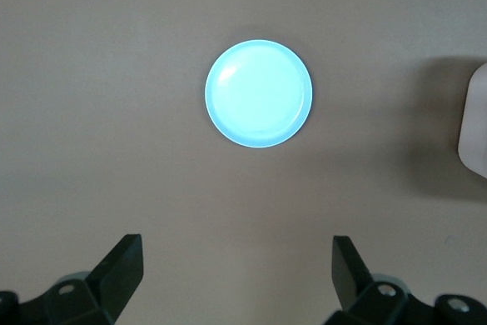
tip-to-blue plate at (x=258, y=93) offset = right: 0.5 inches; up: 3.7 inches; forward: 16.5 inches
